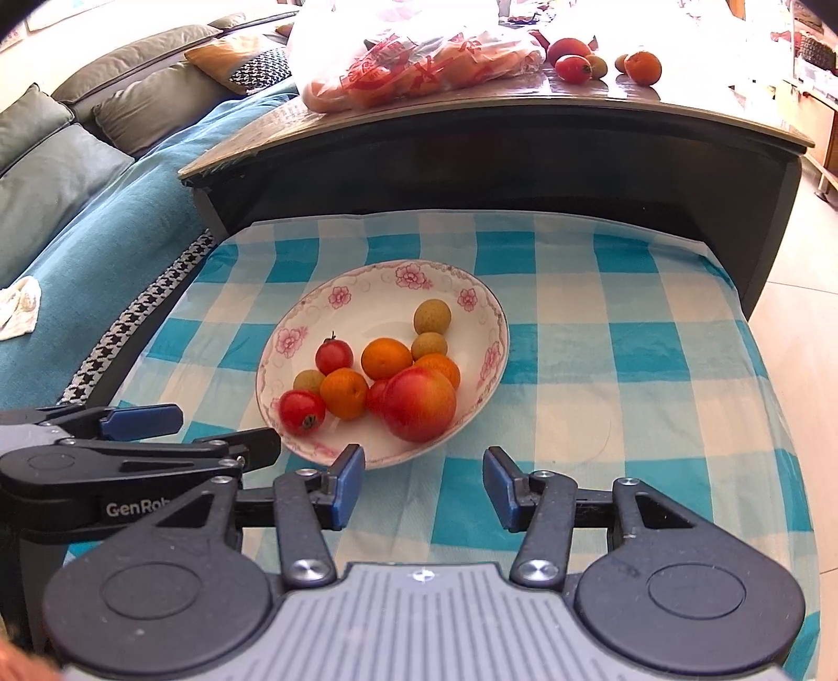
Camera-to-stem range?
=> Approx. 30.4cm
Verify: width of the white plate > 42cm?
=> No
What's the actual width across the small orange?
=> Approx. 3.0cm
Which lies at a shorter distance from the camera: the big red-orange fruit or the small orange?
=> The big red-orange fruit
For the teal sofa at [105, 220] and the blue-and-white checked cloth, which is farther from the camera?
=> The teal sofa
